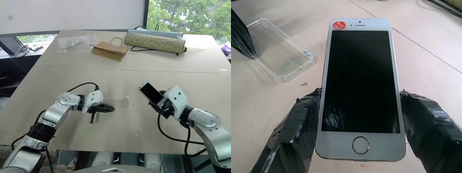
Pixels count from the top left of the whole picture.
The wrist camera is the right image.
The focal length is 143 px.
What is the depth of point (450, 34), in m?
0.269
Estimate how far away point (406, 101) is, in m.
0.089
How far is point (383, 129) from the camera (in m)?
0.088
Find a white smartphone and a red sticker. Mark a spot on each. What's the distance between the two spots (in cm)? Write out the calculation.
White smartphone: at (359, 90), depth ≈ 10.1 cm
Red sticker: at (339, 25), depth ≈ 12.9 cm
Gap in the image plane ≈ 6.0 cm
Depth gap = 12.9 - 10.1 = 2.8 cm
Distance = sqrt(gap in the image plane^2 + depth gap^2) = sqrt(6.0^2 + 2.8^2) = 6.6 cm
